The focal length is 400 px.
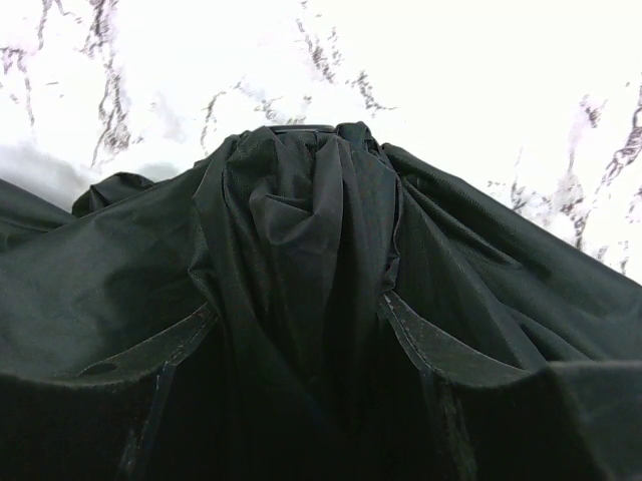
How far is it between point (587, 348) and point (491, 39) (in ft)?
0.364

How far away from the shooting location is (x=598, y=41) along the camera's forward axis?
0.140 metres

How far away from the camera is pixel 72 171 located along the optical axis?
0.155m

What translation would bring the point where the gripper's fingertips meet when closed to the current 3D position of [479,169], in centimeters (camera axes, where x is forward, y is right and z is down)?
(0.1, 6.6, -4.7)

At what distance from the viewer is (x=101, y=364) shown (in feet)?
0.254

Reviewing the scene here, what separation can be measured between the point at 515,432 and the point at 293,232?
0.212 ft

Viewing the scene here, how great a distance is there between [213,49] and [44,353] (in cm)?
11.7

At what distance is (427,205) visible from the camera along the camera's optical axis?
0.136 metres

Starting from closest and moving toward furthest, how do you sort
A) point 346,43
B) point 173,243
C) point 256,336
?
point 256,336 < point 173,243 < point 346,43

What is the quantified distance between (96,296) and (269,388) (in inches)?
2.45

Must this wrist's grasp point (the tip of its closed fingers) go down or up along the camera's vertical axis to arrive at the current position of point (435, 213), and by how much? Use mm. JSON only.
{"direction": "up", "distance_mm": 30}

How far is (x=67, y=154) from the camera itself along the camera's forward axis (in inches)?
6.07

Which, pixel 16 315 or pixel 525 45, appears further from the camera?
pixel 525 45

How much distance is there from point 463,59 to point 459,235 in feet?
0.214

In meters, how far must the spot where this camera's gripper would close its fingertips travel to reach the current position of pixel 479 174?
0.080

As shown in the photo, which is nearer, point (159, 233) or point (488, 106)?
point (159, 233)

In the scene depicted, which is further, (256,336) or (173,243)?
(173,243)

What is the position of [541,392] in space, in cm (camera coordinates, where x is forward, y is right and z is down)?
(3.7, 2.1, 1.4)

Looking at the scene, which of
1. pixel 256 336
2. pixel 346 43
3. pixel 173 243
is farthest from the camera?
pixel 346 43

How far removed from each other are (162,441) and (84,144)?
0.430 ft

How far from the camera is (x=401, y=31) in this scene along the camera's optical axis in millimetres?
141

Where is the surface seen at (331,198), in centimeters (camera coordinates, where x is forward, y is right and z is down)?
(10.3, 0.2, -1.1)

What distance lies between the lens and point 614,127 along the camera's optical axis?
145 mm

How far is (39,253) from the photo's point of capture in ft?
0.394

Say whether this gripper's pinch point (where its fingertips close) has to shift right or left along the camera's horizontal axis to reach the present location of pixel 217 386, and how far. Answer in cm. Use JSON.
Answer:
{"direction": "left", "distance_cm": 2.1}

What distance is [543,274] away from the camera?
0.129m

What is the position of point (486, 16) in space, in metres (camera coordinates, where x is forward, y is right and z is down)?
(0.139, 0.058, -0.081)
